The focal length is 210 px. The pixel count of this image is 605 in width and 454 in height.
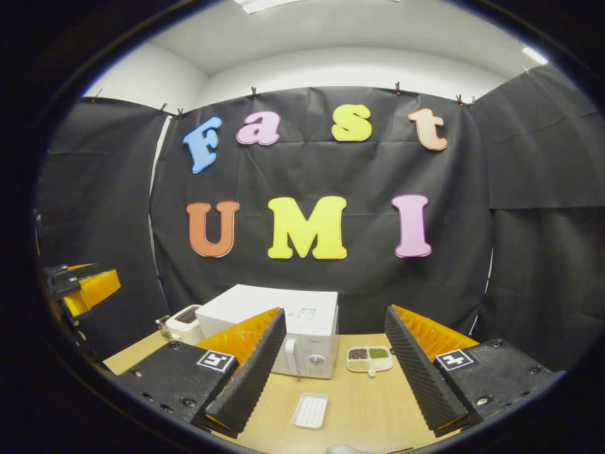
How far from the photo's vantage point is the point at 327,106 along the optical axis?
87.6cm

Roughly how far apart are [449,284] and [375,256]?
1.398 ft

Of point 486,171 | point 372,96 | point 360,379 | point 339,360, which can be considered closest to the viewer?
point 360,379

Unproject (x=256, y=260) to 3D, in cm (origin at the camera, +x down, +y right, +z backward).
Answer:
(18.0, -22.8, -95.2)

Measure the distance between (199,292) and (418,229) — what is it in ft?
3.992

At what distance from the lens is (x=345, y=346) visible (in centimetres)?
66.2

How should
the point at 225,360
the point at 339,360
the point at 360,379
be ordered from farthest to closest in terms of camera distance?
the point at 339,360 > the point at 360,379 > the point at 225,360

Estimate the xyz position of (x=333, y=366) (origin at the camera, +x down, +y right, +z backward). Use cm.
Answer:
(48.5, 7.6, -47.3)

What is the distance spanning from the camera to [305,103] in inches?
35.09

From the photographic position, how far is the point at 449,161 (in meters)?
0.738

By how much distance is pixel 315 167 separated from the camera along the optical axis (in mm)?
906

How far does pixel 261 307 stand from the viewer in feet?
2.014

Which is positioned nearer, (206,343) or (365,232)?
(206,343)

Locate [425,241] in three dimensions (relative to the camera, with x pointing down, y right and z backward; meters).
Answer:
(0.071, 0.551, -0.791)

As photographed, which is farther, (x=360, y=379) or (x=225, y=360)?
(x=360, y=379)

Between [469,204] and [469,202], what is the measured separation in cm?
1.1

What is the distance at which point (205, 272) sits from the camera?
3.269 ft

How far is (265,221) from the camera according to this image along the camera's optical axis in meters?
0.942

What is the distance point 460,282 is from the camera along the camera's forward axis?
0.732m

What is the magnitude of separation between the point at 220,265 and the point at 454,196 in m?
1.235

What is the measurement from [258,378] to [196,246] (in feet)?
3.555

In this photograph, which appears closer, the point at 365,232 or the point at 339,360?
the point at 339,360

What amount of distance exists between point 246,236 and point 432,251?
2.919 feet
